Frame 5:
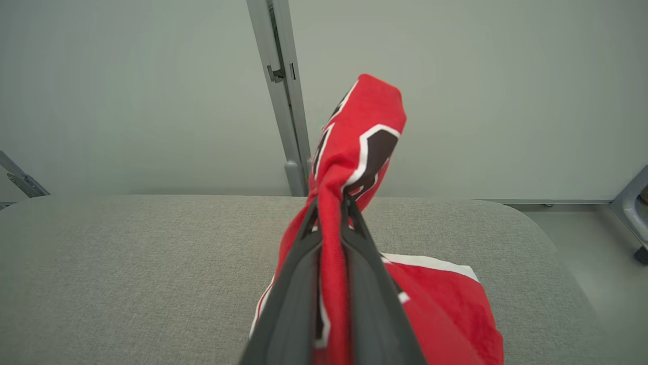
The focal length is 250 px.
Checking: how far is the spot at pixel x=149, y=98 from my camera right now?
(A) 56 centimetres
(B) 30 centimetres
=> (A) 56 centimetres
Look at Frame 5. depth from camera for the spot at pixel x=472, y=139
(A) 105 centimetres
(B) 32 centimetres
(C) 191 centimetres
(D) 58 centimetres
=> (D) 58 centimetres
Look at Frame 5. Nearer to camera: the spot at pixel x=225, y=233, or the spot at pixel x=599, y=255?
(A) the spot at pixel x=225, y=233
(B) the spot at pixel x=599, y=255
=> (A) the spot at pixel x=225, y=233
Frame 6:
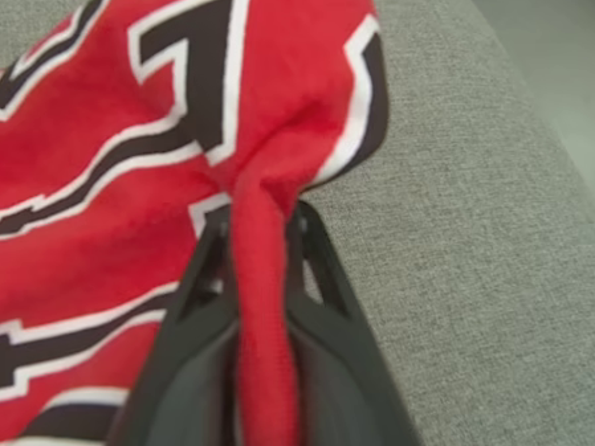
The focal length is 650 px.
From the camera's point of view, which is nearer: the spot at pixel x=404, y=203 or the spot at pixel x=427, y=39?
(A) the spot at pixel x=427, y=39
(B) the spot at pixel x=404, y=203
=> (B) the spot at pixel x=404, y=203
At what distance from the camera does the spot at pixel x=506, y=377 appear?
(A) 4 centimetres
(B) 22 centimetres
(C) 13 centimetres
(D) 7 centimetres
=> (B) 22 centimetres
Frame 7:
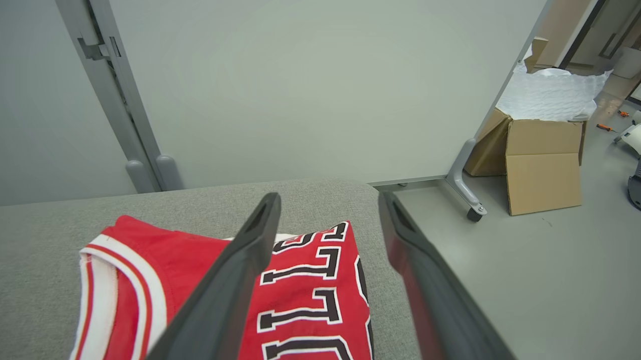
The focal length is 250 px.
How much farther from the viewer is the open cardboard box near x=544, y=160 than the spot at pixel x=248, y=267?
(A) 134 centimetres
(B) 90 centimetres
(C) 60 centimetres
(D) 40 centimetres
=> (B) 90 centimetres
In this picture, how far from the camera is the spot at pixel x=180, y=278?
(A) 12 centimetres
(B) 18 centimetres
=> (B) 18 centimetres
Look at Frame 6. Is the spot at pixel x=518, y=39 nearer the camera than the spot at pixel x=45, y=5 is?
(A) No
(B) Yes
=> (A) No
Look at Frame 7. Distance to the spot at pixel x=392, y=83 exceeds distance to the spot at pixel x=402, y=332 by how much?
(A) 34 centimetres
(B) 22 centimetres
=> (A) 34 centimetres
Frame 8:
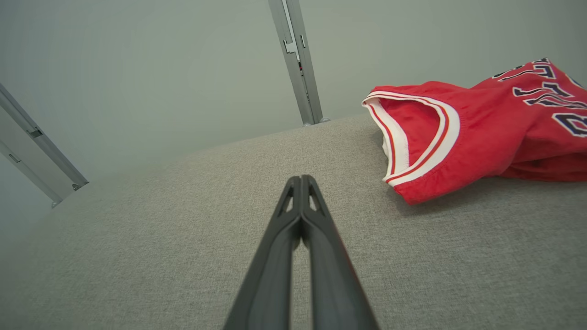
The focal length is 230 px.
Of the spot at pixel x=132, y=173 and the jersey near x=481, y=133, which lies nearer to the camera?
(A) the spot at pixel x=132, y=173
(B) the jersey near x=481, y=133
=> (B) the jersey near x=481, y=133
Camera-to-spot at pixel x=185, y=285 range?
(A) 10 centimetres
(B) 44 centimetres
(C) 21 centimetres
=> (C) 21 centimetres
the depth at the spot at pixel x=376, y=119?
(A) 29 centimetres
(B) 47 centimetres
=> (A) 29 centimetres
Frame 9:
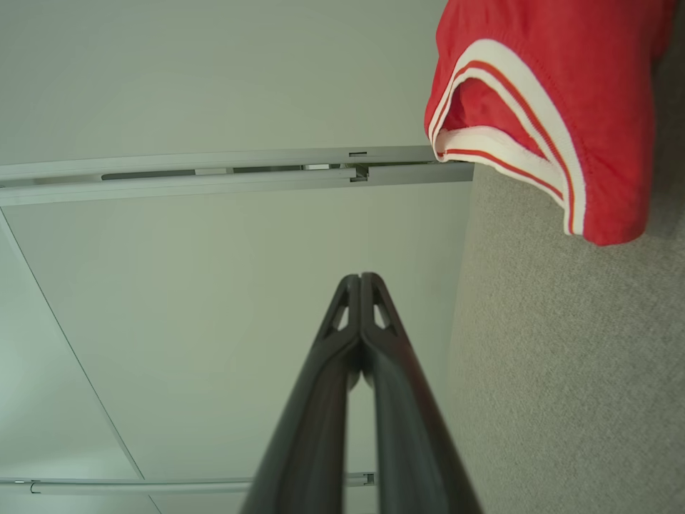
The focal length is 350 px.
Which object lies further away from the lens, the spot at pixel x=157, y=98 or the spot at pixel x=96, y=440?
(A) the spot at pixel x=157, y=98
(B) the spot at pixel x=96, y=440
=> (B) the spot at pixel x=96, y=440
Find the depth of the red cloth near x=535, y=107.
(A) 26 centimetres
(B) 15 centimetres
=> (B) 15 centimetres
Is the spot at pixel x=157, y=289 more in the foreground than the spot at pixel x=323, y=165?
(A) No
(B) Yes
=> (A) No
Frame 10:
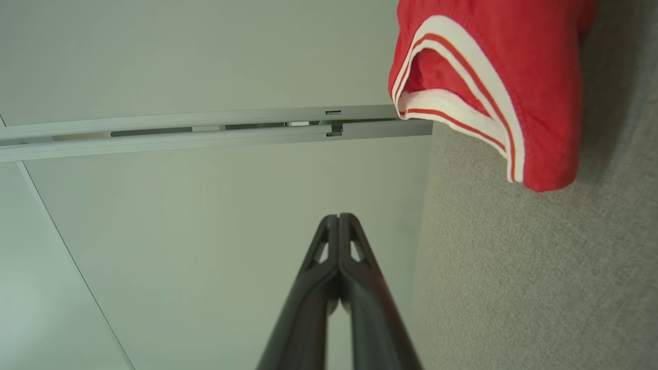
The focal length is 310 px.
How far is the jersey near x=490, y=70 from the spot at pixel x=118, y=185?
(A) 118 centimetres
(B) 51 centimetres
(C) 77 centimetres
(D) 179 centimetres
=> (C) 77 centimetres
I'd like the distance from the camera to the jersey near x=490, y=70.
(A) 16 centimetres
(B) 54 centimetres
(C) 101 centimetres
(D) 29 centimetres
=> (A) 16 centimetres
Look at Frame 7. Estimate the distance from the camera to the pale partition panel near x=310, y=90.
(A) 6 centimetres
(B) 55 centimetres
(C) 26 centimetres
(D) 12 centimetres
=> (B) 55 centimetres
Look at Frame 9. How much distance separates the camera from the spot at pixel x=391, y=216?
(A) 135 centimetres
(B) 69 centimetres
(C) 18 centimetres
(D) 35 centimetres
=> (B) 69 centimetres
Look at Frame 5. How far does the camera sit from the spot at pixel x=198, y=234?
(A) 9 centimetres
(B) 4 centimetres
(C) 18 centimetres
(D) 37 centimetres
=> (D) 37 centimetres
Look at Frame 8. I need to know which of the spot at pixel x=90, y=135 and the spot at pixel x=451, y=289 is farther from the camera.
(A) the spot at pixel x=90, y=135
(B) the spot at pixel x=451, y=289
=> (A) the spot at pixel x=90, y=135
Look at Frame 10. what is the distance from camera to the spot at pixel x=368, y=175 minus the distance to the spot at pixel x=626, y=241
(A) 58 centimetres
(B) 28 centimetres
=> (A) 58 centimetres
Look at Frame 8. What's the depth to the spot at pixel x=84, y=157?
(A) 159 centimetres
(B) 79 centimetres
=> (B) 79 centimetres
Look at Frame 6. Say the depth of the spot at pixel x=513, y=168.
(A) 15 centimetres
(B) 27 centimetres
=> (B) 27 centimetres
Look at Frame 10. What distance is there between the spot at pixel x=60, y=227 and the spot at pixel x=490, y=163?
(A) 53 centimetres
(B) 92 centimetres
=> (B) 92 centimetres
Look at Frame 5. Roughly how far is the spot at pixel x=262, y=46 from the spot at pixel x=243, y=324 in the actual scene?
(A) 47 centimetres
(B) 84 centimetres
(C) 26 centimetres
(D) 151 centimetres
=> (A) 47 centimetres
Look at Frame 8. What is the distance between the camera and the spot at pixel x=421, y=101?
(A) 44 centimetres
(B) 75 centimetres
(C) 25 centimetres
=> (C) 25 centimetres
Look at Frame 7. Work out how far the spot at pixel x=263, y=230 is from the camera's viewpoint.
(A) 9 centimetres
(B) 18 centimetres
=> (A) 9 centimetres
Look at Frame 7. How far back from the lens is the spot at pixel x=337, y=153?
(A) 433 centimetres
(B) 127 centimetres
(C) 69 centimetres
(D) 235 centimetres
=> (C) 69 centimetres
